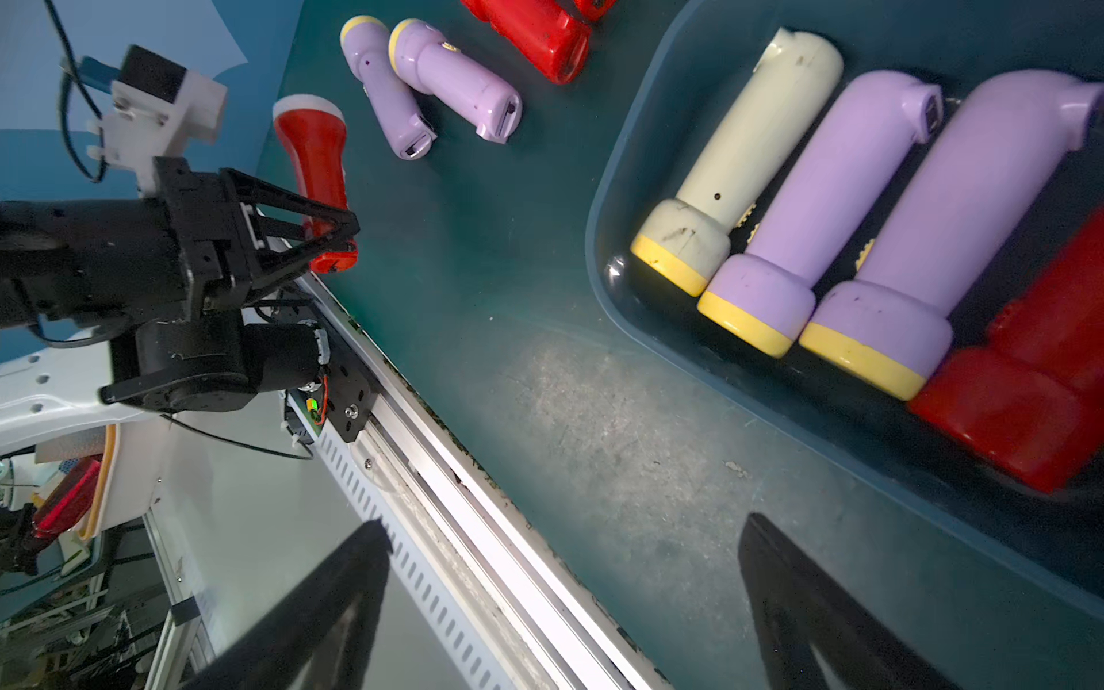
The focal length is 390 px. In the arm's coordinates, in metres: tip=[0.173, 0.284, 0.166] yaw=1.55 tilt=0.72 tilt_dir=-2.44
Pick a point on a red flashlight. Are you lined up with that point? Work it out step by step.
Red flashlight: at (549, 37)
Going straight down, the gripper lands at: (685, 434)
Offset right in the picture ~ -0.074 m
Offset up in the picture ~ 0.234 m
Picture right, in the arm's axes = (cos(yaw), sin(yaw)) = (cos(1.55), sin(1.55)) = (0.021, 1.000)
Picture up, in the arm's axes = (-sin(yaw), cos(yaw)) = (-1.000, 0.021)
Move = offset right * picture right + offset up * picture up = -0.074 * (0.021, 1.000) + 0.234 * (-1.000, 0.021) = (-0.236, -0.069) m
Goal = tip + move = (0.173, 0.284) + (-0.236, -0.069) = (-0.063, 0.215) m
Length of the move = sqrt((-0.236)**2 + (-0.069)**2) = 0.246 m
Lined up (within 0.02 m)? 0.246 >= 0.02, so no
